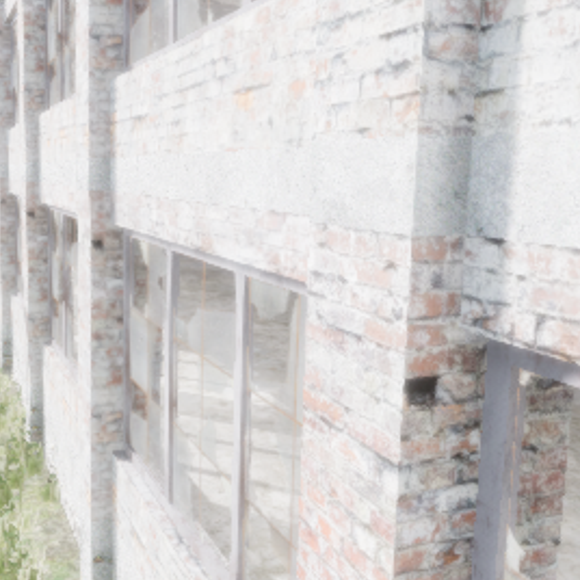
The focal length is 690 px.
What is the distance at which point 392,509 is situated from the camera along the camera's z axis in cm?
235

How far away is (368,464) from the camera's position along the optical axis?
245 cm

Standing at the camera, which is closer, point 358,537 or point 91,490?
point 358,537

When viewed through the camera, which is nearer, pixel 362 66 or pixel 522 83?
pixel 522 83

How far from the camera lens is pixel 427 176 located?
218cm

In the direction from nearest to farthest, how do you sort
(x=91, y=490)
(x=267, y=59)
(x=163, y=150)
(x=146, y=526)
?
(x=267, y=59)
(x=163, y=150)
(x=146, y=526)
(x=91, y=490)

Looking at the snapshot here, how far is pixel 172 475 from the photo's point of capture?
5.43 meters

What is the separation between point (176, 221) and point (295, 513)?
3.77 meters

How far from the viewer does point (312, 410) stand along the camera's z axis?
2.76 metres

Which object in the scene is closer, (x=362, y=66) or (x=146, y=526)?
(x=362, y=66)

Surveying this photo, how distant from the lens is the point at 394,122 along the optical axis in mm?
2223

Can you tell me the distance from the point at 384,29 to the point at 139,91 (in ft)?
11.2

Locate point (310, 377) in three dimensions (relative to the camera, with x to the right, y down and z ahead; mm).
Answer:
(58, 335, 2761)

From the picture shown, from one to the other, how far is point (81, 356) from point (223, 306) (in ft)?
35.7

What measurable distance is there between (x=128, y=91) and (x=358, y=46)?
3586 millimetres

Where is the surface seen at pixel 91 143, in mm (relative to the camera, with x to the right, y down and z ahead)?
(-1802, -1326, 5993)

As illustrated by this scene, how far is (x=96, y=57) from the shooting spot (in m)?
5.88

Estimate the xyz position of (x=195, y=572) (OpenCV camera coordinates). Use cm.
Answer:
(-67, 190, 472)

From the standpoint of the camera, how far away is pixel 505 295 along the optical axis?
2.16 metres

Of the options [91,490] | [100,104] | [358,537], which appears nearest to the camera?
[358,537]

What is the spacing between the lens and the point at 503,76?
2.12 m

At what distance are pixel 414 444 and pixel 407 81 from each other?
44.5 inches

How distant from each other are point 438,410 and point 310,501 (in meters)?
0.75
